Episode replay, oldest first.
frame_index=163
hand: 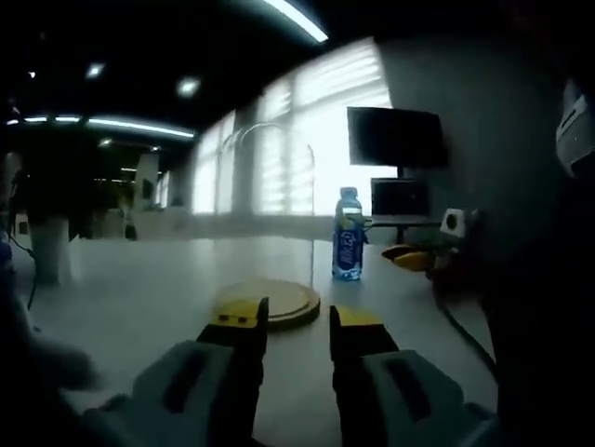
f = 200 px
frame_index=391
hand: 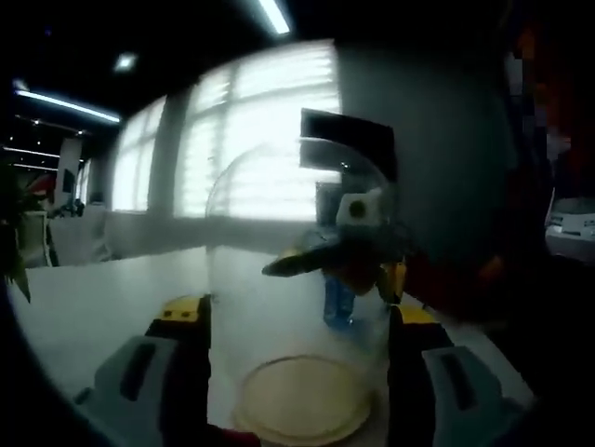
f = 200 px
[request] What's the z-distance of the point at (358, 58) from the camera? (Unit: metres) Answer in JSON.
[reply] {"estimate_m": 1.37}
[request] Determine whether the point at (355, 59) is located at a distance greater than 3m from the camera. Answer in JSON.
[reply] {"estimate": false}
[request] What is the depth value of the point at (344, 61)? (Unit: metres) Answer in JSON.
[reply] {"estimate_m": 1.41}
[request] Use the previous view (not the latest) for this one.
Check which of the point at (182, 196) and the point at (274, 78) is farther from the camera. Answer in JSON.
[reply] {"estimate": "point at (182, 196)"}
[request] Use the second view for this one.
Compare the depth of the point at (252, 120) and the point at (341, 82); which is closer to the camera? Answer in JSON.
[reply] {"estimate": "point at (341, 82)"}
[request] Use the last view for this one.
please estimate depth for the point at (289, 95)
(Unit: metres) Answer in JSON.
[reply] {"estimate_m": 1.56}
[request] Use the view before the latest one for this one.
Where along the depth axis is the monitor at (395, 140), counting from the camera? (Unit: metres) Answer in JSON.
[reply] {"estimate_m": 1.01}
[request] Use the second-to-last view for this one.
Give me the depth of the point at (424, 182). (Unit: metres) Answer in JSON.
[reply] {"estimate_m": 1.06}
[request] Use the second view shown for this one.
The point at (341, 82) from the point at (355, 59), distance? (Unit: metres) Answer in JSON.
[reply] {"estimate_m": 0.35}
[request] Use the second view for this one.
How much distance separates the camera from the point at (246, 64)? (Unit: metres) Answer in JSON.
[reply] {"estimate_m": 1.70}
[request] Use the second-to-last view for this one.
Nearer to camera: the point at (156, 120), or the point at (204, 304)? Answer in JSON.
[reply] {"estimate": "point at (204, 304)"}
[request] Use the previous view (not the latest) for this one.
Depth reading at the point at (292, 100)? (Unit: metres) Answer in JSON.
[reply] {"estimate_m": 2.10}
